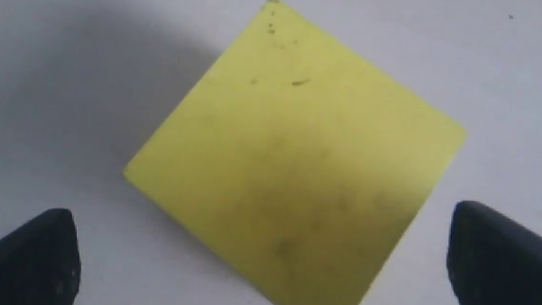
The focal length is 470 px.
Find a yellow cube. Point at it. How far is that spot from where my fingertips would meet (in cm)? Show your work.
Where the fingertips would meet: pixel (263, 240), depth ~ 12.0 cm
Yellow cube: pixel (297, 161), depth ~ 10.7 cm
Forward = object depth - fingertip depth = 10.7 - 12.0 = -1.3 cm
Right of the fingertips ~ 0.8 cm
Down from the fingertips ~ -2.2 cm
Total distance = sqrt(forward**2 + right**2 + down**2) = sqrt((-1.3)**2 + 0.8**2 + (-2.2)**2) = 2.7 cm
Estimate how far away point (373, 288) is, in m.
0.157
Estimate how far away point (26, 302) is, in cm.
9.6
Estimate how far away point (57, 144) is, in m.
0.167
